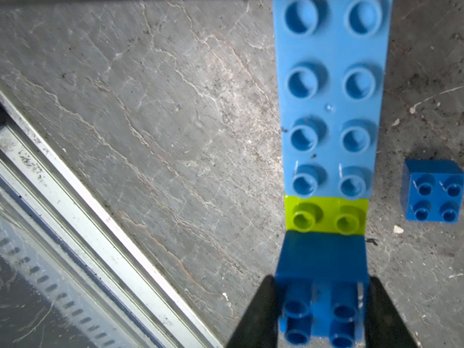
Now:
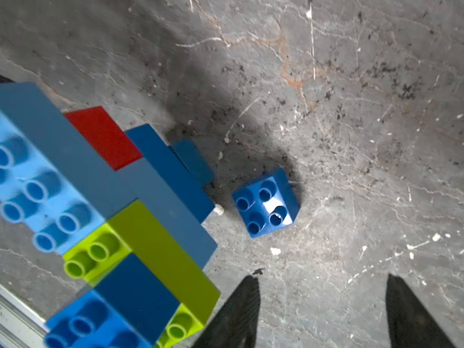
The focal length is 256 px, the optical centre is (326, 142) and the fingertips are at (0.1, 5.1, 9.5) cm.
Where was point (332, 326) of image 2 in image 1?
[412, 304]
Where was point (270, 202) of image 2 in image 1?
[453, 198]
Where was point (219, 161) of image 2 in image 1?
[392, 128]
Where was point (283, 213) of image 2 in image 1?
[456, 212]
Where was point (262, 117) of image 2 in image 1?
out of view
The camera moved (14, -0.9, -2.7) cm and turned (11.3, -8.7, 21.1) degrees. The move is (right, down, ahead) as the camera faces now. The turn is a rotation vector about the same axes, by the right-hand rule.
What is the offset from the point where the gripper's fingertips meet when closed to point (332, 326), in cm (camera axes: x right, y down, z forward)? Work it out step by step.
Match in image 1: (412, 304)
Lens distortion: small
Without the rotation = (412, 304) rotated by (-11.3, 8.7, -21.1) degrees = (554, 341)
Shift in x = 554 - 332 = 222 px
Pixels from centre = 554 - 326 = 228 px
Depth = (focal length · move right - pixels from centre · move ahead) / shift = (256 · 14 - 228 · (-2.7)) / 222 = (3584 - (-615.6)) / 222 = 4199.6 / 222 = 18.9 cm
Right of the camera ≈ 0.5 cm
Down from the camera ≈ 12.7 cm
Offset = (right, down, depth) - fingertips = (0.5, 12.7, 18.9) - (0.1, 5.1, 9.5) = (0.4, 7.6, 9.4) cm
If I closed now, would that point be between the fingertips? no
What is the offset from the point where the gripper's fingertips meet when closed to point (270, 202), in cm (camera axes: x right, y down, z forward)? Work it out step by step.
Match in image 1: (453, 198)
Lens distortion: small
Without the rotation = (453, 198) rotated by (-11.3, 8.7, -21.1) degrees = (537, 195)
Shift in x = 537 - 270 = 267 px
Pixels from centre = 537 - 326 = 211 px
Depth = (focal length · move right - pixels from centre · move ahead) / shift = (256 · 14 - 211 · (-2.7)) / 267 = (3584 - (-569.7)) / 267 = 4153.7 / 267 = 15.6 cm
Right of the camera ≈ -3.4 cm
Down from the camera ≈ 3.4 cm
Offset = (right, down, depth) - fingertips = (-3.4, 3.4, 15.6) - (0.1, 5.1, 9.5) = (-3.5, -1.7, 6.1) cm
If I closed now, would that point be between the fingertips? no
